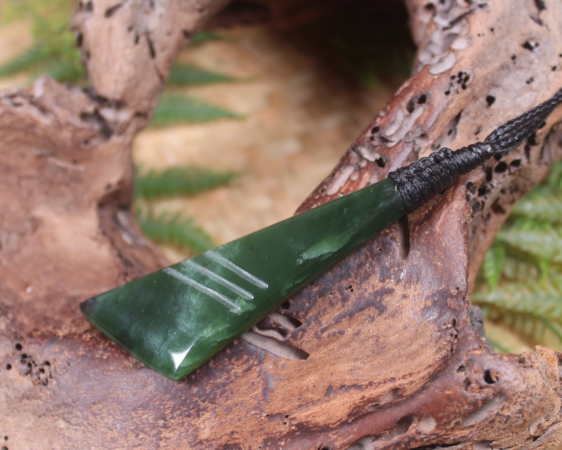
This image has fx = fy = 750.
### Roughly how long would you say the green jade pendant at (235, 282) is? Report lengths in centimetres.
About 6 cm

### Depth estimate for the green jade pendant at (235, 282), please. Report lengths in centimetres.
About 14 cm

